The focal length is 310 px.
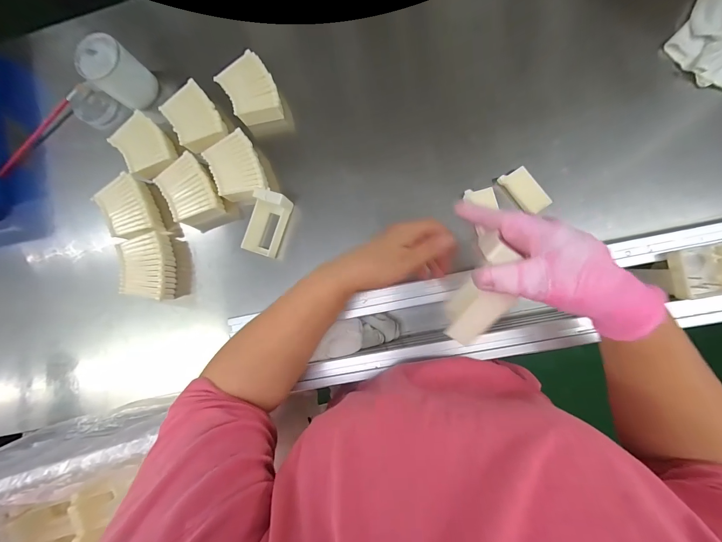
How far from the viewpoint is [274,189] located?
0.58 metres

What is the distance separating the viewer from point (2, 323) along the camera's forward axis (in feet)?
2.58

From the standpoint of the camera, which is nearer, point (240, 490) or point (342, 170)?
point (240, 490)

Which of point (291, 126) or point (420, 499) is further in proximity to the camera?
point (291, 126)

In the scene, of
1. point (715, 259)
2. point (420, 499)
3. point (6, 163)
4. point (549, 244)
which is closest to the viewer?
point (420, 499)

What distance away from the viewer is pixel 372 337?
0.43 m

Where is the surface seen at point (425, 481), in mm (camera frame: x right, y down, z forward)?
(40, 131, 195)

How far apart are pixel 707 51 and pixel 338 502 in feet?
2.50

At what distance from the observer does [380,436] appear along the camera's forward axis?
0.22m

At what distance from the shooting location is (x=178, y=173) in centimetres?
53.6

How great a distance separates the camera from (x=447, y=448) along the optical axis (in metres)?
0.21

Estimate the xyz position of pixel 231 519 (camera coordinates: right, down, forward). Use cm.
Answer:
(-7.5, 14.3, 18.1)

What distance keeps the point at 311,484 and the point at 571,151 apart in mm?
562

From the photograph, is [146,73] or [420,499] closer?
[420,499]

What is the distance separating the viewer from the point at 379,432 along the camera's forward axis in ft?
0.72

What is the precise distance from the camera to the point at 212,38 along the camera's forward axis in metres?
1.85

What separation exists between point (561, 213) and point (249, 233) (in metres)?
0.49

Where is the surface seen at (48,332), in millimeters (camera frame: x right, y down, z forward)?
(-891, 175, 895)

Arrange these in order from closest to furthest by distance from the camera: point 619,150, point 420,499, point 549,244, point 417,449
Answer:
point 420,499 → point 417,449 → point 549,244 → point 619,150

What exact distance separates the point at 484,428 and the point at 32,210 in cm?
94.7

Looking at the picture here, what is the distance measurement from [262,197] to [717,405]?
0.55 metres

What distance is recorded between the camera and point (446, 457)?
210 mm

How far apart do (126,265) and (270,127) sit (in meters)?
0.35
